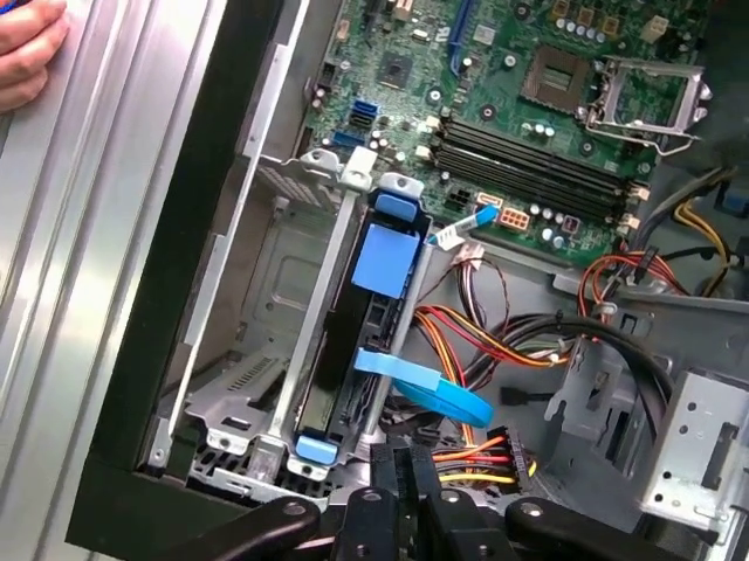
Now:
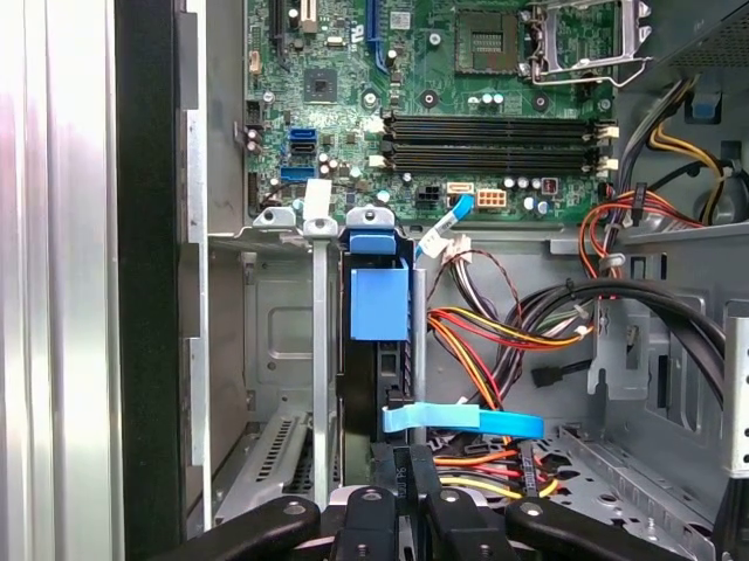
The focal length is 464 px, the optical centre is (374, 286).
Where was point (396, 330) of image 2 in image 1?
[392, 287]
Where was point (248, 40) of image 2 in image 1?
[344, 9]
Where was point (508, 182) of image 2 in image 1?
[534, 209]
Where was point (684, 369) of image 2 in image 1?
[639, 430]
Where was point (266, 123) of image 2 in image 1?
[335, 87]
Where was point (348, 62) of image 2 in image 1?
[425, 57]
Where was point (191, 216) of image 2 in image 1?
[252, 132]
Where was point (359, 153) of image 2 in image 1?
[410, 141]
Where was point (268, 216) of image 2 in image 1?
[315, 156]
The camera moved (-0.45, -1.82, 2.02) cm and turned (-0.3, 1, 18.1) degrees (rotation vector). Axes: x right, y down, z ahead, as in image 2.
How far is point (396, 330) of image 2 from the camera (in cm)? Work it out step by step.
Match in image 1: (392, 287)
Lens distortion: small
Without the rotation = (392, 287) rotated by (0.3, -1, -18.1) degrees = (383, 280)
Shift in y = 280 − 330 = -50 px
Pixels from centre = 280 − 286 = -6 px
Depth = (focal length × move down − pixels from centre × move ahead) ÷ shift = (464 × (-1.82) − (-6) × 2.02) ÷ (-50) = (-844.48 − (-12.12)) ÷ (-50) = -832.36 ÷ (-50) = 16.6 cm
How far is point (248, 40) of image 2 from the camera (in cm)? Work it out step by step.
Match in image 1: (344, 9)
Lens distortion: small
Without the rotation = (344, 9) rotated by (0.3, -1, -18.1) degrees = (250, 29)
Shift in y = 29 − 40 = -11 px
Pixels from centre = 29 − 286 = -257 px
Depth = (focal length × move down − pixels from centre × move ahead) ÷ shift = (464 × (-1.82) − (-257) × 2.02) ÷ (-11) = (-844.48 − (-519.14)) ÷ (-11) = -325.34 ÷ (-11) = 29.6 cm
